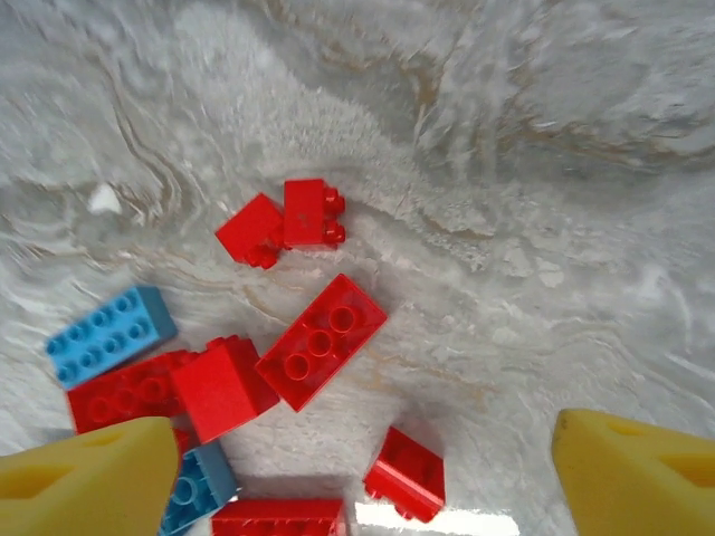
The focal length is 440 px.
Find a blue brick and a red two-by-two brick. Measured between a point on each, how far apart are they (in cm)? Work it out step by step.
Blue brick: pixel (132, 323), depth ≈ 23.0 cm
Red two-by-two brick: pixel (221, 391), depth ≈ 20.6 cm
Difference across the image ≈ 6.2 cm
Depth difference = 23.0 − 20.6 = 2.4 cm
Straight-line distance = √(difference across the image² + depth difference²) = √(6.2² + 2.4²) = 6.6 cm
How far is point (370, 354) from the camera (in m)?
0.23
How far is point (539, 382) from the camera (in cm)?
21.3
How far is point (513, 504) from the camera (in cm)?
21.0
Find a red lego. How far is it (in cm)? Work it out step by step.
Position in the image: (339, 323)
Edges: (275, 389), (365, 294)
Span in the image = √((365 − 275)² + (389 − 294)²) = 131 px
True span ≈ 6.4 cm
Depth = focal length × true span / span in the image = 440 × 6.4 / 131 = 21.5 cm
